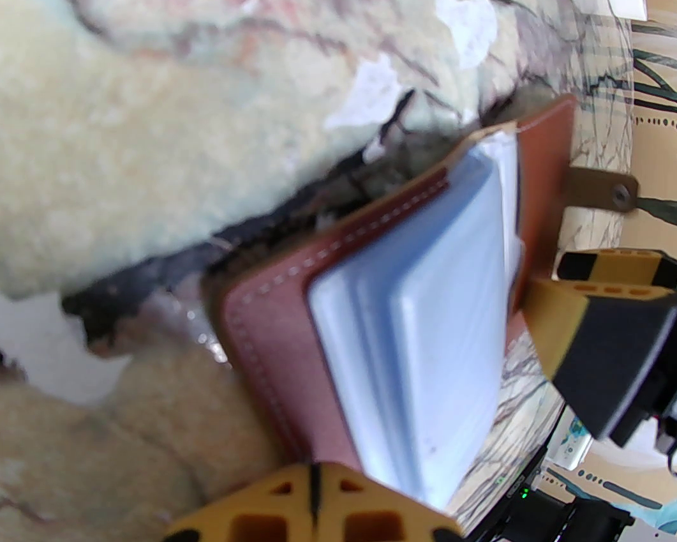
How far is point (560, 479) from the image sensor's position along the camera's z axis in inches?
24.88

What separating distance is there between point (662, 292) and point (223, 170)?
153mm

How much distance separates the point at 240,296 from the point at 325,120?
3.4 cm

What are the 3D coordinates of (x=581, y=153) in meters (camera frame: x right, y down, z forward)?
(0.145, -0.069, 0.214)

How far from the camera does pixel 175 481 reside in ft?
0.229

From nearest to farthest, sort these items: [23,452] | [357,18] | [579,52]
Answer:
[23,452]
[357,18]
[579,52]

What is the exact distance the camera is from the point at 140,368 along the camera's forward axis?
0.196 feet

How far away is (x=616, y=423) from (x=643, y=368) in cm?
2.7

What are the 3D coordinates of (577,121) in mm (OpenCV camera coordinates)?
(133, -81, 195)

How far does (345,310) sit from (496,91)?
0.089 meters

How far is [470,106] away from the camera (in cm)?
10.7

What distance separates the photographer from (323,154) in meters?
0.075

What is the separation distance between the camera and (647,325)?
113 mm

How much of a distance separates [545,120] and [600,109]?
0.582ft

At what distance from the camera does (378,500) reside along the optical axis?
0.232 feet

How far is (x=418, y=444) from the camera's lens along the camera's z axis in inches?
3.84

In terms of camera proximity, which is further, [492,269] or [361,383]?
[492,269]

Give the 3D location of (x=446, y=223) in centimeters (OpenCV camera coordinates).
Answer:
(2.2, -1.0, 8.4)

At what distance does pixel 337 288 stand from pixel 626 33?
530 millimetres

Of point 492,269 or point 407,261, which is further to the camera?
point 492,269

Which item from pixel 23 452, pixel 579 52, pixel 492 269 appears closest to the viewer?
pixel 23 452

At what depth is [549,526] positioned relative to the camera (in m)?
0.328

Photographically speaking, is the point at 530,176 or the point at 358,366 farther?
the point at 530,176
